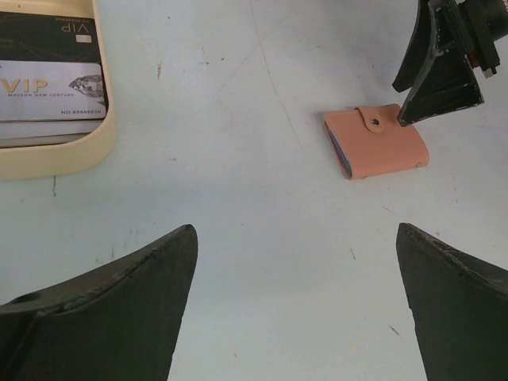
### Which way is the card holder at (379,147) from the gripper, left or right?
Hmm, right.

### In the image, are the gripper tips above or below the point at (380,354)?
The gripper tips appear above the point at (380,354) in the image.

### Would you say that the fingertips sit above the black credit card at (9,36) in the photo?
No.

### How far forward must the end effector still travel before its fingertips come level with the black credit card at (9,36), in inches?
The black credit card at (9,36) is 7.0 in ahead.

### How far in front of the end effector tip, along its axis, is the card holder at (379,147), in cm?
Around 17.3 cm forward.

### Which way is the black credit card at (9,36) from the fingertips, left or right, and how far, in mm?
Looks like 221 mm left.

